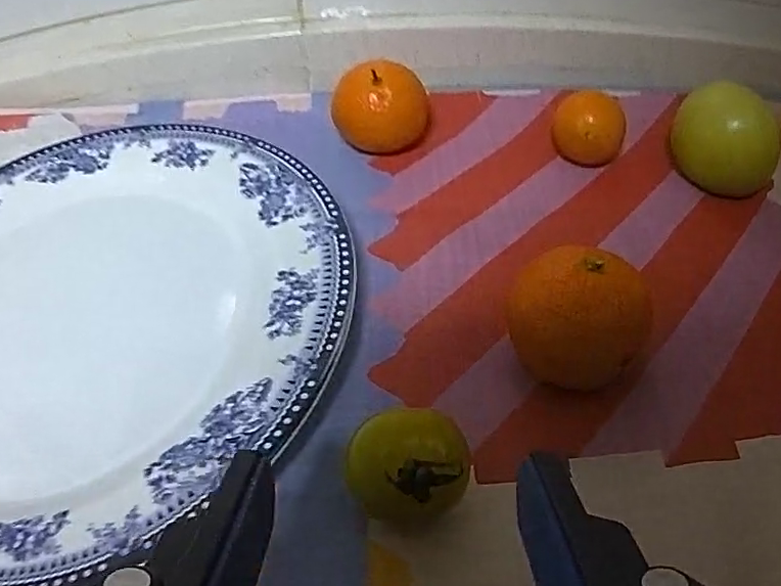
Which is shorter in length in real life, the small green tomato near (407, 464) or the big orange near (579, 315)? The small green tomato.
Which way across the photo must the big orange near (579, 315) be dragged so that it reaches the small green tomato near (407, 464)? Answer right or left. Left.
i need to know: does the big orange near (579, 315) go farther from the camera or closer to the camera when it's moved to the blue-rimmed white plate near (299, 182)? Farther.
In the image, is the big orange near (579, 315) up or down from the small green tomato near (407, 464)? Up.
